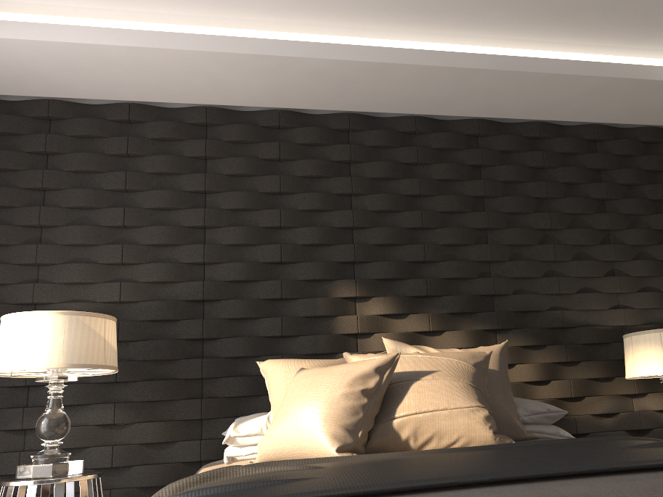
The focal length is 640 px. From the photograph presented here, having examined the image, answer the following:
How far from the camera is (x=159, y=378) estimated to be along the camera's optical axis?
10.8 feet

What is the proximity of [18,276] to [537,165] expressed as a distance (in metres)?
2.91

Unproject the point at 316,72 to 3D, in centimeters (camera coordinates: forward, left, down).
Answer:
(333, 7, -91)

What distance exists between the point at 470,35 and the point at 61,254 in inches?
93.9

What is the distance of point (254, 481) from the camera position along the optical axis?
1.59 m

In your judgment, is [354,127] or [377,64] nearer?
[377,64]

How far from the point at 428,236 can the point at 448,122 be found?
0.75 m

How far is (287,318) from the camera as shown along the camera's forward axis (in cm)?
341

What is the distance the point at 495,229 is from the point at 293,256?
120cm

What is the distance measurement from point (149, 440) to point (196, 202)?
4.07ft

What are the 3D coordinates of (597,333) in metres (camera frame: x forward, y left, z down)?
(3.56, -1.54, 0.49)

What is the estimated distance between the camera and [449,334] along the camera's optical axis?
3.49 m

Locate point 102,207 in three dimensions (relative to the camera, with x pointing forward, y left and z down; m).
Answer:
(3.48, 1.18, -0.21)

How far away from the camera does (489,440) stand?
90.3 inches

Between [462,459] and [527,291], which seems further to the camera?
[527,291]

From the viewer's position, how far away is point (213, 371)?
10.9 ft

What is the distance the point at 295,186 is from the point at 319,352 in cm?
94

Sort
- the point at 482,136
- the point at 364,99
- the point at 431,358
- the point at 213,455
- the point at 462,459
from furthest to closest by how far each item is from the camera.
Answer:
the point at 482,136 > the point at 364,99 > the point at 213,455 > the point at 431,358 > the point at 462,459

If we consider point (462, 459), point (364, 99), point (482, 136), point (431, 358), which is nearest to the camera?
point (462, 459)

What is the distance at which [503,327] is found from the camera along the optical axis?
3.52m

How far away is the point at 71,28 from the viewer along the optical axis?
10.2 feet

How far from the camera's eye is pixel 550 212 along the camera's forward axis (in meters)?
3.78

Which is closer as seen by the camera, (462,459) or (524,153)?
(462,459)
